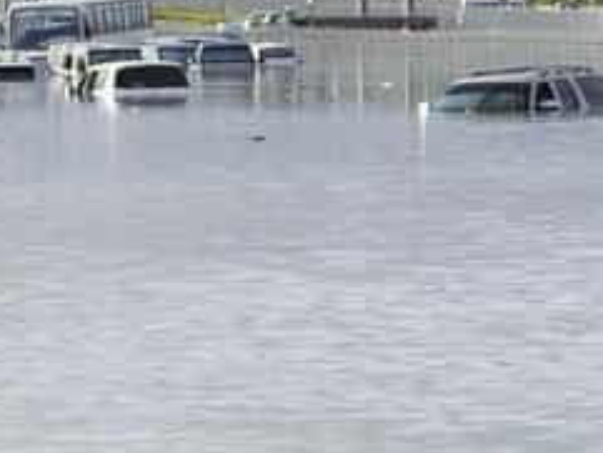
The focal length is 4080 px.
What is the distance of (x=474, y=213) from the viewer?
4075 centimetres

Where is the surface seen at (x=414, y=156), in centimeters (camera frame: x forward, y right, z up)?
(5748, 158, 98)

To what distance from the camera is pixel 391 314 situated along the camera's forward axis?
87.8 feet

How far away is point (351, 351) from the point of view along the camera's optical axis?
23746 mm

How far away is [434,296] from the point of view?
28571mm

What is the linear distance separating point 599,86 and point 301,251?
150 ft

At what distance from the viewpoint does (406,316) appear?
26.5 m

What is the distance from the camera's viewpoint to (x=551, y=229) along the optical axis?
3771 centimetres

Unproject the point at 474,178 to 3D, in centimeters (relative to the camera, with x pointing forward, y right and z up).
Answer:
(4959, 209, 58)

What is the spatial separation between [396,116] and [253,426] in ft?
196

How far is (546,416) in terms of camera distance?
19.6 metres

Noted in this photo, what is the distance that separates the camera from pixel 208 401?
2051 centimetres

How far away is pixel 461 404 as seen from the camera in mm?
20263

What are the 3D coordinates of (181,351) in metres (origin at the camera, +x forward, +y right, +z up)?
(23.79, -0.70, -0.73)
